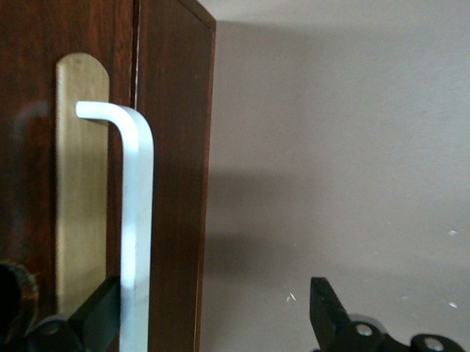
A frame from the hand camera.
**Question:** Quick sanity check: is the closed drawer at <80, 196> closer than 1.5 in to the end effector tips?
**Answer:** No

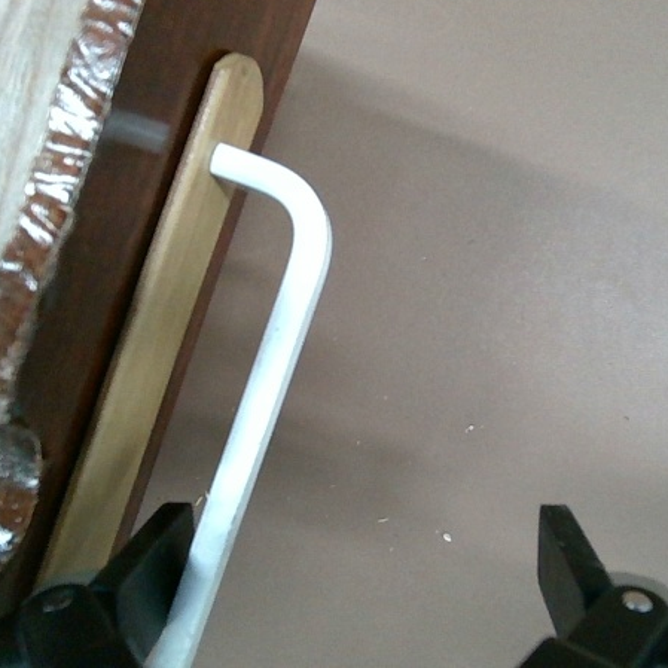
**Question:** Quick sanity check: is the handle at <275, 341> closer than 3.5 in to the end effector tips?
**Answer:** Yes

